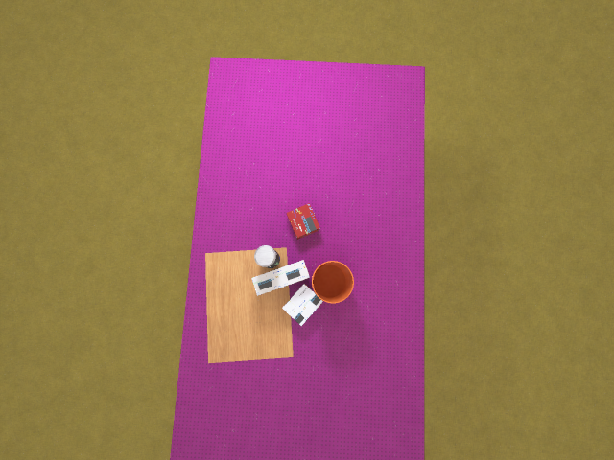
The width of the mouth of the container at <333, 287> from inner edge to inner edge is 4in.
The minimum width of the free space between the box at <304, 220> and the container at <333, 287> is 4in.
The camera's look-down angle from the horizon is 82 degrees.
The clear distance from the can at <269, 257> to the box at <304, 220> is 3in.
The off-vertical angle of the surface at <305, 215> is 90 degrees.
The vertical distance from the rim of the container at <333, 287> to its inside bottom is 5in.
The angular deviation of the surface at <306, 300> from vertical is 90 degrees.
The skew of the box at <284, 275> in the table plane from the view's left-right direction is 19 degrees.
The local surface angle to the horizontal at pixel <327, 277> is 0 degrees.
